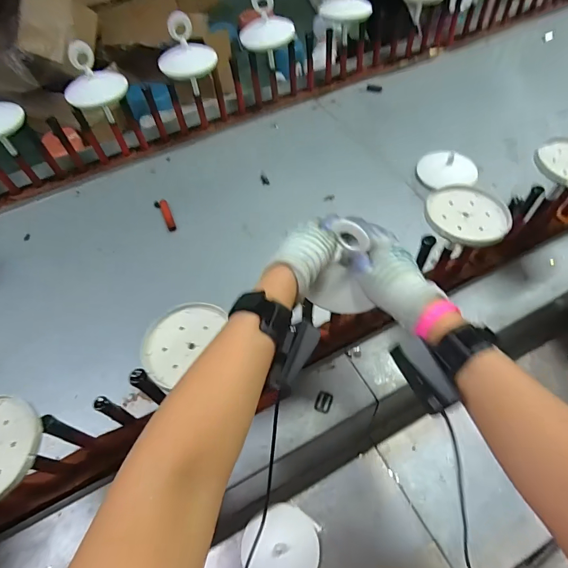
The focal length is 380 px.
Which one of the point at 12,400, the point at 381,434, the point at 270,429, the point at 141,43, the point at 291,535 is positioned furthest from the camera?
the point at 141,43

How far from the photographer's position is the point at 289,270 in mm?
380

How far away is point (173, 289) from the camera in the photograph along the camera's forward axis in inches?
29.45

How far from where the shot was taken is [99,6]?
1.903 metres

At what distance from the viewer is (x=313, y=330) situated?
15.46 inches

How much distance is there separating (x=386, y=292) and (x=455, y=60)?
3.315 ft

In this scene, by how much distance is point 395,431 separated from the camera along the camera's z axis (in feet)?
2.400

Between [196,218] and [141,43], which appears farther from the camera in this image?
[141,43]

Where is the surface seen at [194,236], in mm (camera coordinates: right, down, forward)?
(-189, -101, 799)

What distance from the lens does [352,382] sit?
0.603 m

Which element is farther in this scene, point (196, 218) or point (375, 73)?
point (375, 73)

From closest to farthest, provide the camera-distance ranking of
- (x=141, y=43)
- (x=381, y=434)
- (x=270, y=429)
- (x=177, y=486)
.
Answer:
(x=177, y=486), (x=270, y=429), (x=381, y=434), (x=141, y=43)

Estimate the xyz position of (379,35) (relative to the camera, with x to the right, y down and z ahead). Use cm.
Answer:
(24.6, -64.1, 97.4)

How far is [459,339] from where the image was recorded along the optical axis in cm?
36.2

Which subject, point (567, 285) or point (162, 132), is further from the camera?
point (162, 132)

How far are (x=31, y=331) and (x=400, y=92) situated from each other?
103.0 cm

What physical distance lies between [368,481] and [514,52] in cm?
123.3

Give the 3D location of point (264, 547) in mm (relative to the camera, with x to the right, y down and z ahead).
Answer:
(-31, 416, 609)

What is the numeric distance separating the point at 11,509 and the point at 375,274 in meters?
0.556

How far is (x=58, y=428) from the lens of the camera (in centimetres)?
47.4

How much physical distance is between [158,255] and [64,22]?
1.752m

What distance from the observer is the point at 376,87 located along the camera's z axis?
101.4 centimetres

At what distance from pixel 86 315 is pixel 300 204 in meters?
0.484
